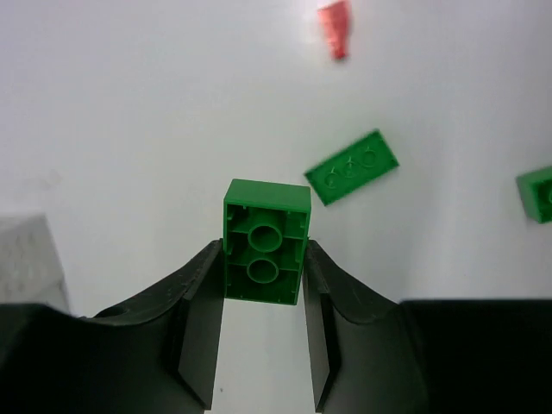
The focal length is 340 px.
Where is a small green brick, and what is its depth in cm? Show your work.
Location: (533, 185)
Edge pixels: (534, 171), (534, 219)
Apparent size = 219 - 171 = 48 px
Real size ≈ 3.4 cm
Depth = focal length · real size / apparent size = 340 · 3.4 / 48 = 24.1 cm
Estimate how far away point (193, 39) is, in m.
0.261
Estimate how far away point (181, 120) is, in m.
0.284
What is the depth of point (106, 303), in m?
0.370
